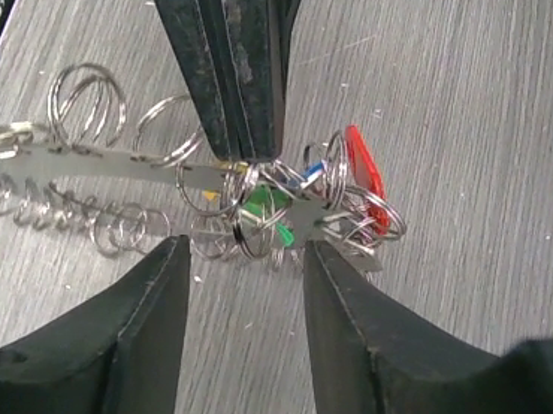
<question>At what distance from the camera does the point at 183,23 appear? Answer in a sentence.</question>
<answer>In camera coordinates, the point at 183,23 has a depth of 9.9 cm.</answer>
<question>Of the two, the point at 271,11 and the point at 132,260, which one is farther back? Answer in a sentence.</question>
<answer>Out of the point at 271,11 and the point at 132,260, the one further from the camera is the point at 132,260.</answer>
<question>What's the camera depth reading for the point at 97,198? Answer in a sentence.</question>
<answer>The depth of the point at 97,198 is 28.0 cm.</answer>
